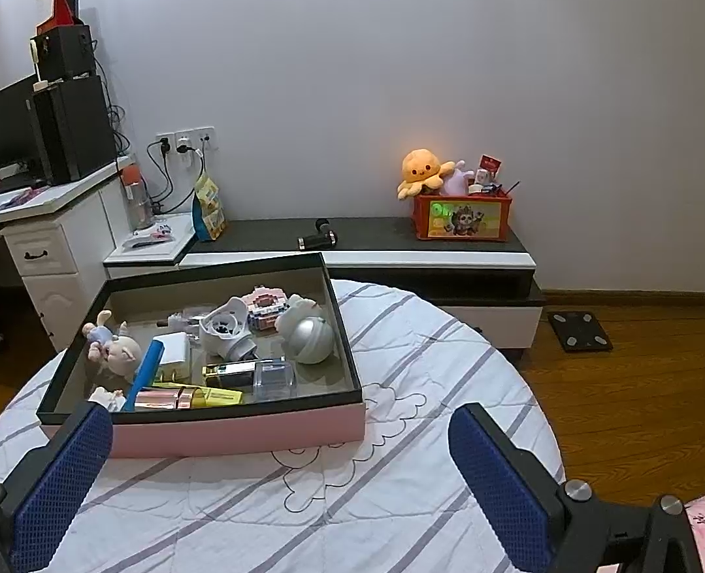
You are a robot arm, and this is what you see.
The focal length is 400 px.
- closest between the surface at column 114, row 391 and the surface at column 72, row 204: the surface at column 114, row 391
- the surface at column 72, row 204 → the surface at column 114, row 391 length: 106.3 centimeters
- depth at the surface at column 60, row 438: 7.2 centimeters
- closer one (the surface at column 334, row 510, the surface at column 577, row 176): the surface at column 334, row 510
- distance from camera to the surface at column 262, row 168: 144.7 centimeters
